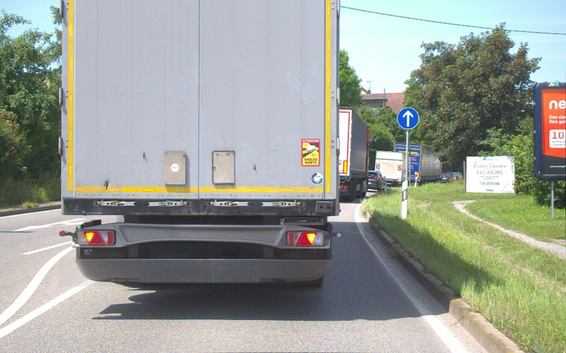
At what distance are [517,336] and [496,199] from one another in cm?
3478

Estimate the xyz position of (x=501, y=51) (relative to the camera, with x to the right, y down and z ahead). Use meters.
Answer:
(11.37, -6.25, 52.08)

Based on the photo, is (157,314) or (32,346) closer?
(32,346)

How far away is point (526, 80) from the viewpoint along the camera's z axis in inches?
2069

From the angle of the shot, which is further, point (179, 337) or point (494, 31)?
point (494, 31)

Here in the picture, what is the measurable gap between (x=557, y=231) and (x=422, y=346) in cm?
1873

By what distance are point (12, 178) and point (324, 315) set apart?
2358cm

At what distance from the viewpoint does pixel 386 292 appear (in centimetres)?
1172

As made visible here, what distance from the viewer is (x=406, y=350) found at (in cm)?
810

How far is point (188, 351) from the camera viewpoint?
7931 millimetres

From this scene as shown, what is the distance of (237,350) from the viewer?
804 cm

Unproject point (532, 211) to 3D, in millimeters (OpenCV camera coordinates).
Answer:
(8547, 1321, 34351)

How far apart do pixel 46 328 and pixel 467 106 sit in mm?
45336

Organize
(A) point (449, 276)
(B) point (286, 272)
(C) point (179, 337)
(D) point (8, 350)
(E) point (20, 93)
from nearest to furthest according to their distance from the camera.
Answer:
(D) point (8, 350) → (C) point (179, 337) → (B) point (286, 272) → (A) point (449, 276) → (E) point (20, 93)

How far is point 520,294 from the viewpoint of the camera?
9.78 m

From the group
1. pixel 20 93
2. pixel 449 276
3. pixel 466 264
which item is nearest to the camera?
pixel 449 276

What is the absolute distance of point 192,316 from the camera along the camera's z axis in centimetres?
967

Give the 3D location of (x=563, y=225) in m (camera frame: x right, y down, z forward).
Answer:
(7.75, 1.43, 27.76)

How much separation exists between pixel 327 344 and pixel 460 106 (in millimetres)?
46214

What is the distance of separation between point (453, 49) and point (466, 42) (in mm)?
2252

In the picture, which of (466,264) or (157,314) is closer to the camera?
(157,314)

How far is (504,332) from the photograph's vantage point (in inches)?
318

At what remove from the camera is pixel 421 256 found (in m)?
14.4
